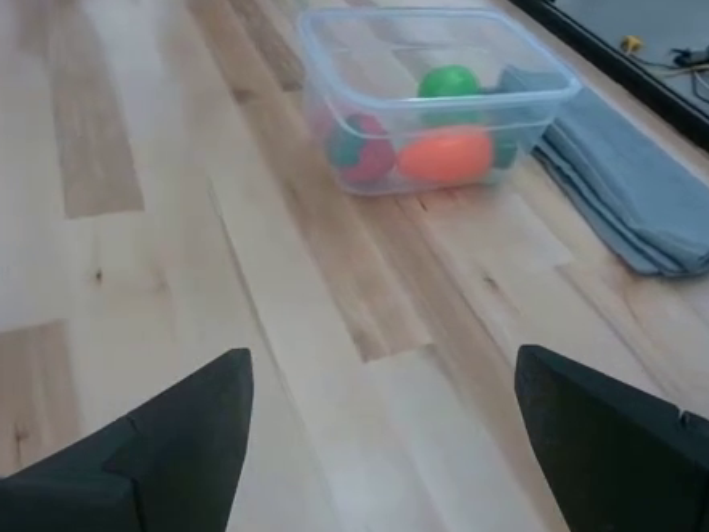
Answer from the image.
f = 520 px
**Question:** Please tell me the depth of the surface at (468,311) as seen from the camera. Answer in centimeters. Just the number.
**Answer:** 31.5

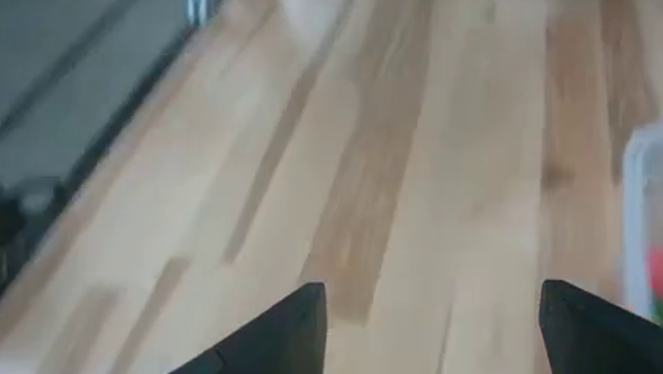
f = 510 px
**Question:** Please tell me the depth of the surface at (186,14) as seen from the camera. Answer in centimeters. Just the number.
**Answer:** 53.4

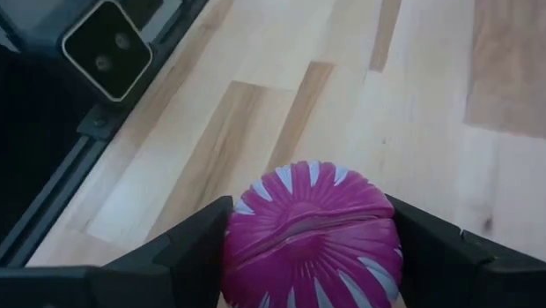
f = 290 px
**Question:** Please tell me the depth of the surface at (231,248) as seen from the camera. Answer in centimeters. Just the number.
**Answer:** 7.3

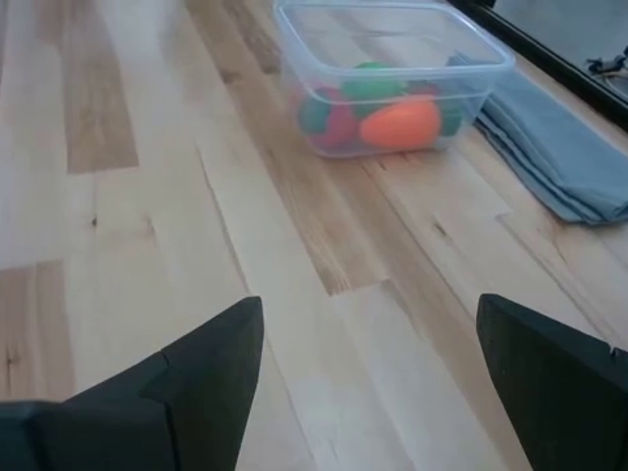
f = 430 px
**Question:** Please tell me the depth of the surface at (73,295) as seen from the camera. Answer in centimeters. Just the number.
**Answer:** 23.7

